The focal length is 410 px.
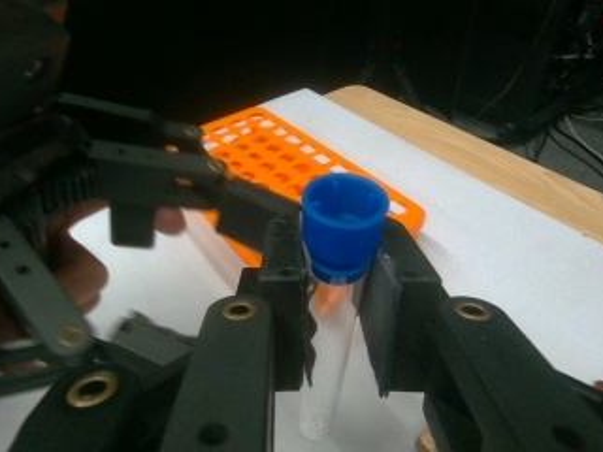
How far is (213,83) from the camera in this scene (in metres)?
1.162

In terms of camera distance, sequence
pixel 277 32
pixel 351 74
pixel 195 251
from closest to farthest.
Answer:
1. pixel 195 251
2. pixel 277 32
3. pixel 351 74

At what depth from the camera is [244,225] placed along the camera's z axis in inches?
6.07

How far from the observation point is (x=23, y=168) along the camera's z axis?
0.127m

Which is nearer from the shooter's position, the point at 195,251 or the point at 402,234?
the point at 402,234

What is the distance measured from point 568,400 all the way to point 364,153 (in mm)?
425

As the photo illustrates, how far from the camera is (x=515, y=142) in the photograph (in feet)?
5.234

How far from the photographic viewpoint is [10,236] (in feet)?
0.358

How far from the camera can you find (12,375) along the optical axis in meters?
0.096

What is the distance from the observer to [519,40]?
4.303ft

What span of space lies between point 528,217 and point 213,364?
379 millimetres

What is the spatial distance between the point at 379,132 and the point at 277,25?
3.089ft

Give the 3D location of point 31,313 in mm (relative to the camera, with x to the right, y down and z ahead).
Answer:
(-66, 21, 98)

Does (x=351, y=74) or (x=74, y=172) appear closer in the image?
(x=74, y=172)

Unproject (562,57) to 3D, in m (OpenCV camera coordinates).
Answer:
(0.942, -0.610, 1.491)

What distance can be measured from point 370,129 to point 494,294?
262 mm

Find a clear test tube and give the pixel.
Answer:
(326, 377)

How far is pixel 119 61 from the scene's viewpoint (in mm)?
933
